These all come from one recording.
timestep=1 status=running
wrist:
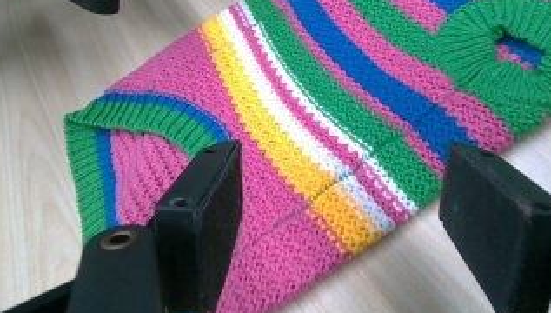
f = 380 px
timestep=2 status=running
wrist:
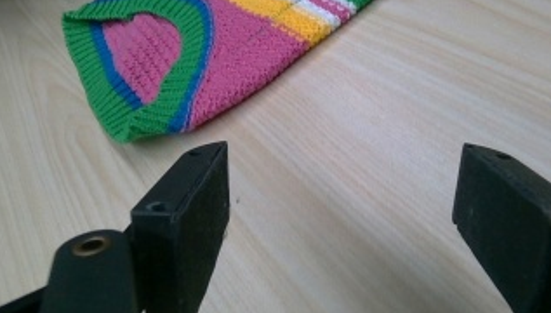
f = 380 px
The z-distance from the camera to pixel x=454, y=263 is 4.7 inches.
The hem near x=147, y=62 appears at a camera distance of 8.5 inches.
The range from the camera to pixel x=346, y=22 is 7.3 inches.
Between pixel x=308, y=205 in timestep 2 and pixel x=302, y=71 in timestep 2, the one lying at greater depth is pixel x=302, y=71 in timestep 2.
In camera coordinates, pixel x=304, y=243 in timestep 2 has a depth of 5.5 inches.
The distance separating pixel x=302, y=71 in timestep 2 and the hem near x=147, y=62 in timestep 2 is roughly 3.7 inches.
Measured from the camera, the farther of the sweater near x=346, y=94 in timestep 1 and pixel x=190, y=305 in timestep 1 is the sweater near x=346, y=94 in timestep 1.
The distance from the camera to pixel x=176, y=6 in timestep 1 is 10.2 inches.
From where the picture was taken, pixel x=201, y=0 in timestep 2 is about 8.9 inches away.
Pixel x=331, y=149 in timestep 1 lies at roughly 6.4 inches from the camera.
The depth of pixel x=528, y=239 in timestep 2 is 2.6 inches.
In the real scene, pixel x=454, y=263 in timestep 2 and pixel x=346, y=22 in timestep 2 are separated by 4.9 inches, point to point.
